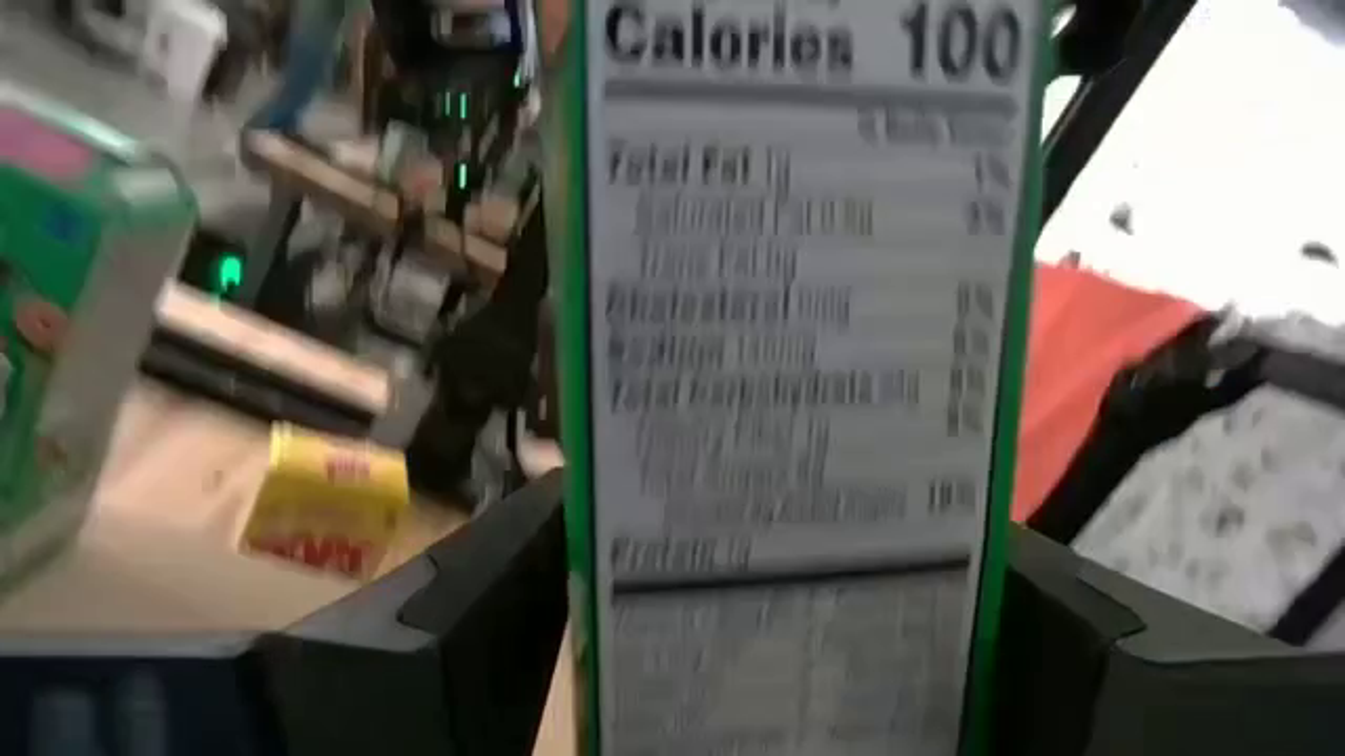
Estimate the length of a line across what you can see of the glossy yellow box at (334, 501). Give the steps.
True size ~ 6.8 cm
Edges: (264, 482), (399, 520)
Apparent size = sqrt((399 - 264)**2 + (520 - 482)**2) = 140 px
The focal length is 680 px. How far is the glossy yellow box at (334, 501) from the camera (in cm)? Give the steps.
Depth = focal length * true size / apparent size = 680 * 6.8 / 140 = 33.0 cm
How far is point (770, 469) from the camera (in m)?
0.06
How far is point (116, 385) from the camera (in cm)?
20.1
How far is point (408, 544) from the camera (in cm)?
51.7
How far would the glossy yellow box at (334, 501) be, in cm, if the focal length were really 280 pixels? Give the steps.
Depth = focal length * true size / apparent size = 280 * 6.8 / 140 = 13.6 cm
